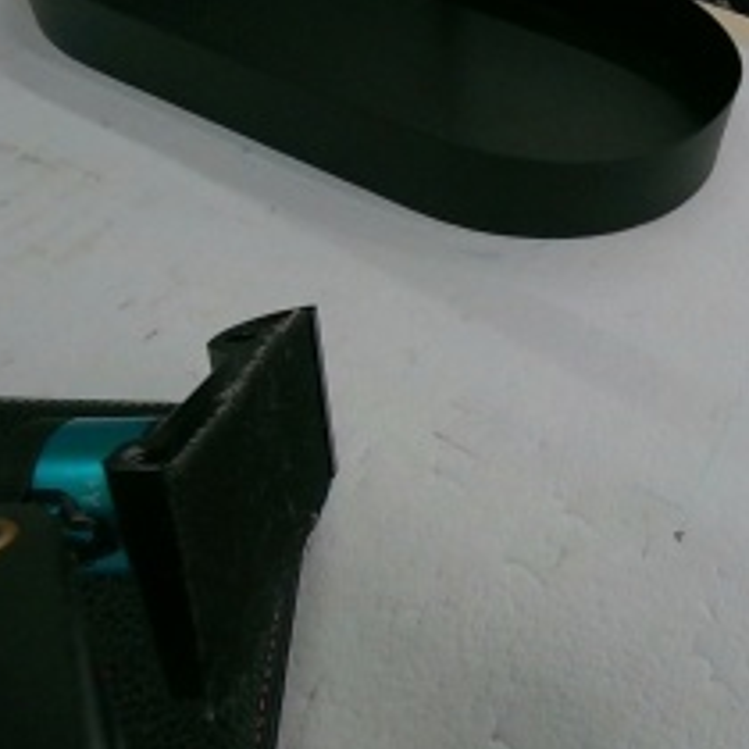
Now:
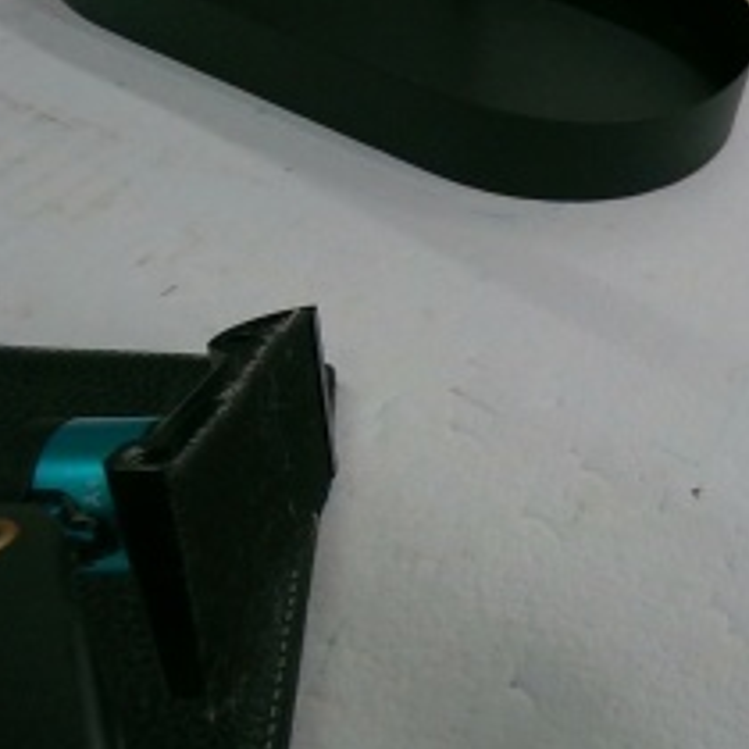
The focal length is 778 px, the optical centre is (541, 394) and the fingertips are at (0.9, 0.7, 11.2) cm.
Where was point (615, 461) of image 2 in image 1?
[597, 505]
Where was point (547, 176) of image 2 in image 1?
[531, 213]
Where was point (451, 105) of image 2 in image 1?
[434, 145]
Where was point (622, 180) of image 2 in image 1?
[606, 216]
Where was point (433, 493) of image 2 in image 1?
[415, 541]
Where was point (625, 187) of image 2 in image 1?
[610, 223]
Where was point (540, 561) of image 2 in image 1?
[522, 609]
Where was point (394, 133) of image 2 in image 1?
[379, 172]
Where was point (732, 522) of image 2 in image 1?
[715, 566]
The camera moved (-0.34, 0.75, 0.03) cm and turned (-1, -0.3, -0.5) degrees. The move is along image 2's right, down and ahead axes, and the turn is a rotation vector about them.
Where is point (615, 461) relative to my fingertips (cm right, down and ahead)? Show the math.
Match in image 1: (597, 505)
Lens distortion: small
With the camera's turn undone = (597, 505) rotated by (1, 0.3, 0.5) degrees = (600, 492)
Parallax in y = 492 - 461 = 31 px
Pixels from centre = 492 - 394 = 98 px
Depth = (focal length * move down - pixels from centre * move ahead) / parallax = (778 * 0.75 - 98 * 0.03) / 31 = (583.5 - 2.94) / 31 = 580.56 / 31 = 18.7 cm
Right of the camera = (x - centre x) * depth / focal length = (615 - 541) * 18.7 / 778 = 1.8 cm
Down from the camera = (y - centre y) * depth / focal length = (461 - 394) * 18.7 / 778 = 1.6 cm
From the fingertips = (right, down, depth) - fingertips = (1.8, 1.6, 18.7) - (0.9, 0.7, 11.2) = (0.9, 0.9, 7.5) cm
Would the fingertips close on that exact spot? no
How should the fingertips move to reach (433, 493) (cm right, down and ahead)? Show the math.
Match in image 1: (415, 541)
Lens distortion: small
With the camera's turn undone = (415, 541) rotated by (1, 0.3, 0.5) degrees = (418, 526)
Parallax in y = 526 - 493 = 33 px
Pixels from centre = 526 - 394 = 132 px
Depth = (focal length * move down - pixels from centre * move ahead) / parallax = (778 * 0.75 - 132 * 0.03) / 33 = (583.5 - 3.96) / 33 = 579.54 / 33 = 17.6 cm
Right of the camera = (x - centre x) * depth / focal length = (433 - 541) * 17.6 / 778 = -2.4 cm
Down from the camera = (y - centre y) * depth / focal length = (493 - 394) * 17.6 / 778 = 2.2 cm
From the fingertips = (right, down, depth) - fingertips = (-2.4, 2.2, 17.6) - (0.9, 0.7, 11.2) = (-3.3, 1.5, 6.4) cm
Would the fingertips close on that exact spot? no
